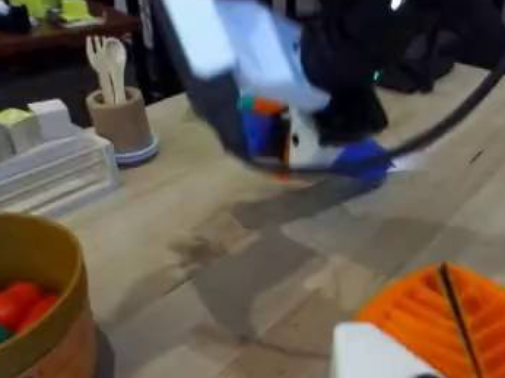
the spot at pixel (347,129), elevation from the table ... 12.3 cm.
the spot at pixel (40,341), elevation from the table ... 8.8 cm.
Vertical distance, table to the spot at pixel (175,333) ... 0.0 cm.
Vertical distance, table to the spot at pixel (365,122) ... 12.7 cm.
